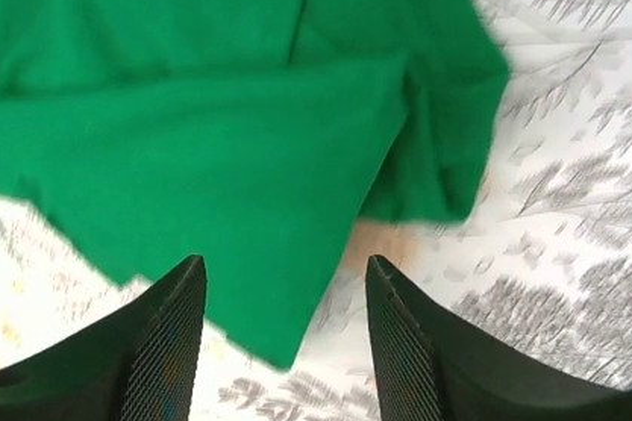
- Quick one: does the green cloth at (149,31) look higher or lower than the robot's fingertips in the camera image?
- higher
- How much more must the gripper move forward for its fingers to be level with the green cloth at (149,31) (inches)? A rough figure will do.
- around 5 inches
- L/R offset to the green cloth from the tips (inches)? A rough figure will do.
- 2 inches left
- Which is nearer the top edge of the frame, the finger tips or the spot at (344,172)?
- the spot at (344,172)
